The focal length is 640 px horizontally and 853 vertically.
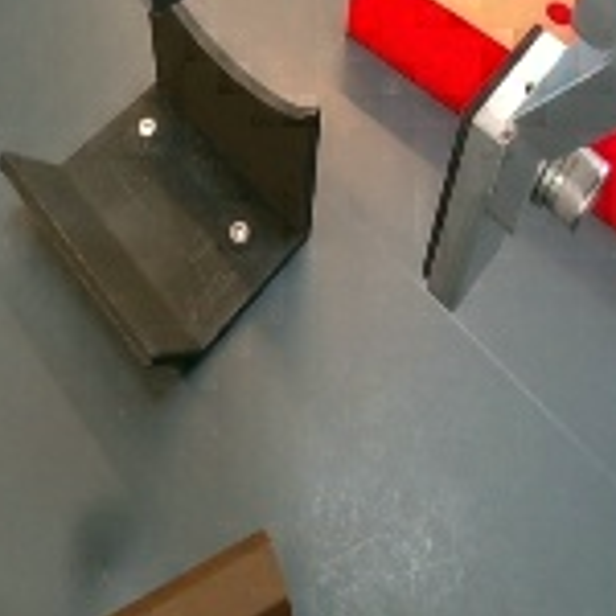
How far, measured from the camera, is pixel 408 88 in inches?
15.36

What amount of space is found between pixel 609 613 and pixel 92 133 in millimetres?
313

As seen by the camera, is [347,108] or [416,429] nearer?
[416,429]

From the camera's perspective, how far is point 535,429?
0.311 m

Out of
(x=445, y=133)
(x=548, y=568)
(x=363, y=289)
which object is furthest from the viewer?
(x=445, y=133)

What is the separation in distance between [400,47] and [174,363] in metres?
0.198

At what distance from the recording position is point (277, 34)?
0.402 m

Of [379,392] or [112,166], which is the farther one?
[112,166]

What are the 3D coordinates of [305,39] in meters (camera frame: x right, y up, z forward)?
(-0.001, 0.129, 0.401)

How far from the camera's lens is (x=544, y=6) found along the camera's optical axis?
13.82 inches

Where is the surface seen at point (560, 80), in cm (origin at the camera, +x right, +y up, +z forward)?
(4.0, 2.7, 10.0)

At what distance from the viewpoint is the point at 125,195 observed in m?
0.337

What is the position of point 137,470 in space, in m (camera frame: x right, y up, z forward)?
(-0.077, -0.054, 0.290)

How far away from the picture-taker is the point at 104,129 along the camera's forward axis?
1.158 feet

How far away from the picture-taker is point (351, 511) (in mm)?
290

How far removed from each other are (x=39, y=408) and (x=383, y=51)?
0.252 meters

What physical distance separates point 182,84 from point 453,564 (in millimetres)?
226

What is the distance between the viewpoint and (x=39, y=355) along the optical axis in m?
0.307

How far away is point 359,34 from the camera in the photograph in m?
0.398

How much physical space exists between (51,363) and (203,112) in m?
0.127

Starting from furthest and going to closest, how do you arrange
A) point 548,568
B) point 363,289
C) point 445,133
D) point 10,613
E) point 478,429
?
point 445,133 → point 363,289 → point 478,429 → point 548,568 → point 10,613

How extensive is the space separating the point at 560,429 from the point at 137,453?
19.6 cm
